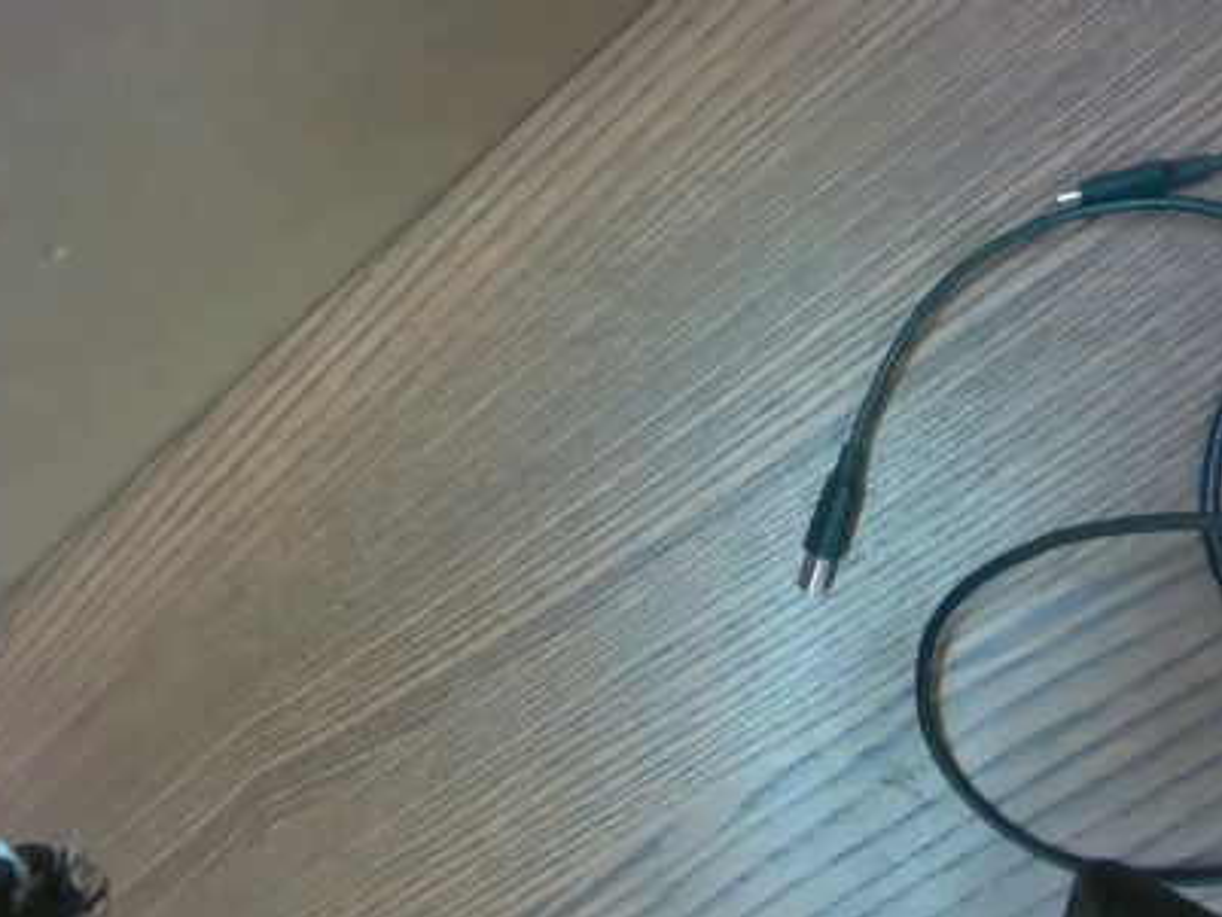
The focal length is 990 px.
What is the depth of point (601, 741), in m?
0.361
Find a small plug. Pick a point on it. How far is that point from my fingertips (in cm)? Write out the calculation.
Where the fingertips would meet: pixel (583, 906), depth: about 9.5 cm
Small plug: pixel (827, 537), depth: about 32.8 cm
Ahead = object depth - fingertip depth = 32.8 - 9.5 = 23.3 cm
Right of the fingertips: about 8.0 cm
Down from the fingertips: about -3.7 cm
Distance = sqrt(ahead^2 + right^2 + down^2) = sqrt(23.3^2 + 8.0^2 + (-3.7)^2) = 24.9 cm
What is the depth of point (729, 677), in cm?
34.3
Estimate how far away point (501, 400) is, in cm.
38.5
